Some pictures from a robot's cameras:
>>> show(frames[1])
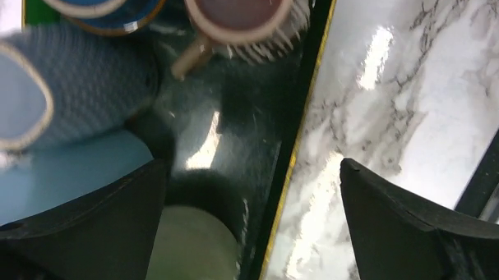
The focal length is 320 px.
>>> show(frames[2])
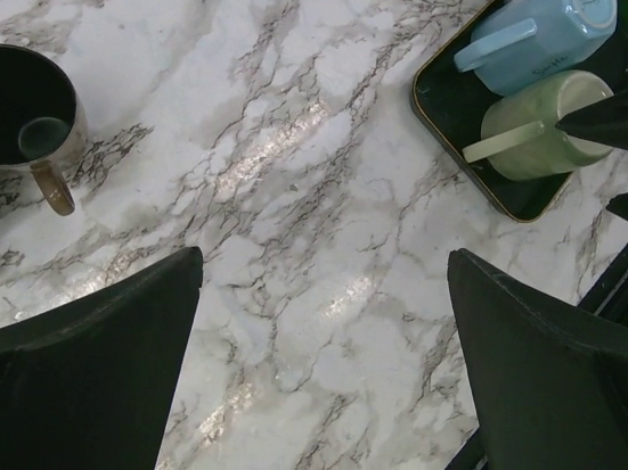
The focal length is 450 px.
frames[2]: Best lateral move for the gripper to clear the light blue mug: left.
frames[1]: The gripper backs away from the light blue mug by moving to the right.
